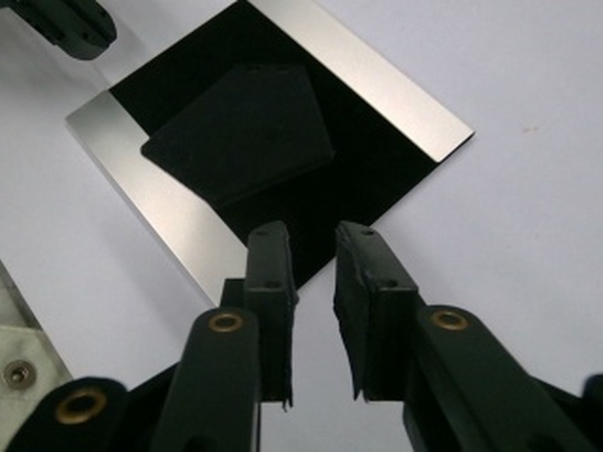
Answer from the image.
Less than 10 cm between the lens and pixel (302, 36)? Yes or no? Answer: No.
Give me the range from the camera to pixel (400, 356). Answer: 7.6 cm.
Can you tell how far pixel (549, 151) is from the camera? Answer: 22.2 cm.
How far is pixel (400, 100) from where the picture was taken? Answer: 23.0 cm.
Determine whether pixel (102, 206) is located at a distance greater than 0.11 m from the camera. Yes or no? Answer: Yes.
